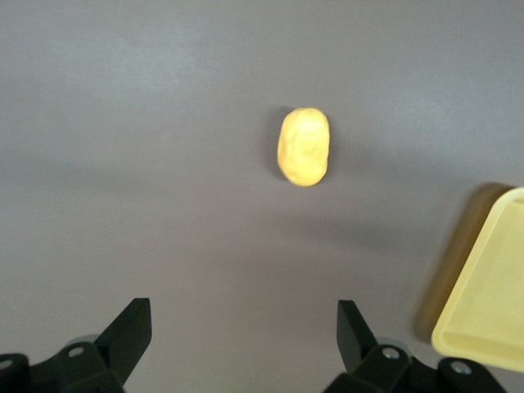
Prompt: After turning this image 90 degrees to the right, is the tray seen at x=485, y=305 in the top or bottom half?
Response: bottom

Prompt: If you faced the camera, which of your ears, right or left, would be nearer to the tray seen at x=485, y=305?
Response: left

